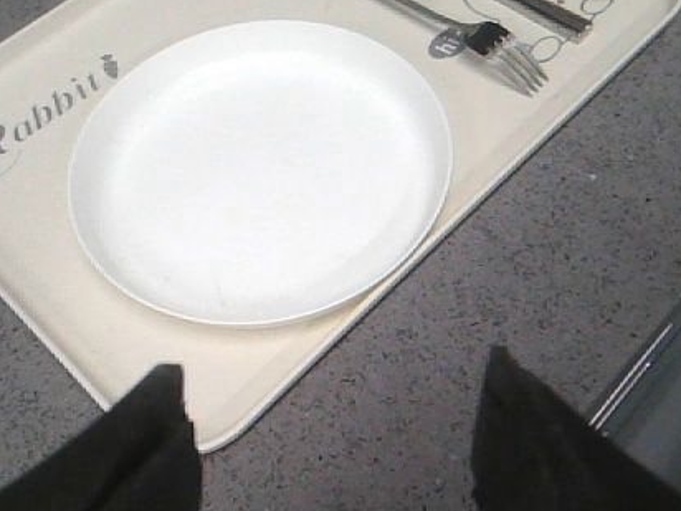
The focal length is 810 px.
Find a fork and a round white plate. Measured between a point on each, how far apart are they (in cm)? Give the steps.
Fork: pixel (491, 40), depth ≈ 42.9 cm
Round white plate: pixel (263, 169), depth ≈ 40.3 cm
Offset across the image ≈ 13.7 cm
Depth offset = 42.9 - 40.3 = 2.6 cm
Distance = √(offset across the image² + depth offset²) = √(13.7² + 2.6²) = 13.9 cm
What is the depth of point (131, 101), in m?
0.420
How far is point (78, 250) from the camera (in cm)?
38.8
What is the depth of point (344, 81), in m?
0.427
